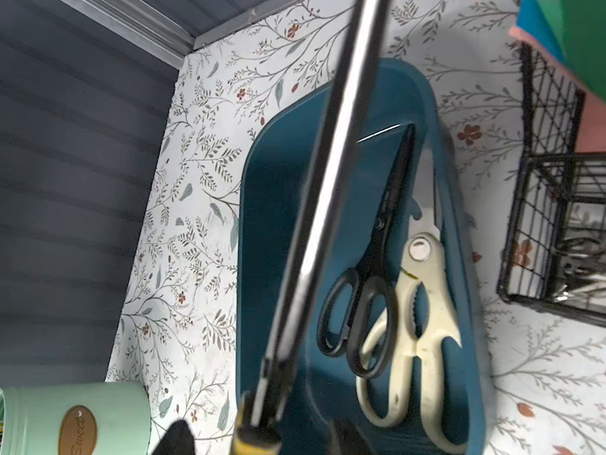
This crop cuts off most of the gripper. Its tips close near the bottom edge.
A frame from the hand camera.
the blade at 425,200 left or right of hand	Right
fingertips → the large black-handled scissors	20.1 centimeters
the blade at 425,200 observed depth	25.9 centimeters
